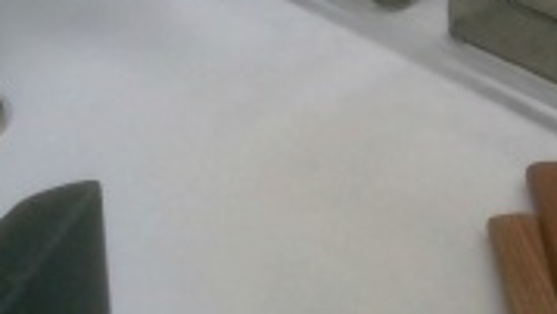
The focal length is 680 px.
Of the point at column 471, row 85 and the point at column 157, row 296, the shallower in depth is the point at column 157, row 296.
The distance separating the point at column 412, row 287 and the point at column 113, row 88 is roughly 7.3 inches.
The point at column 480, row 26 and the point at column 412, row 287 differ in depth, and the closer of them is the point at column 412, row 287.
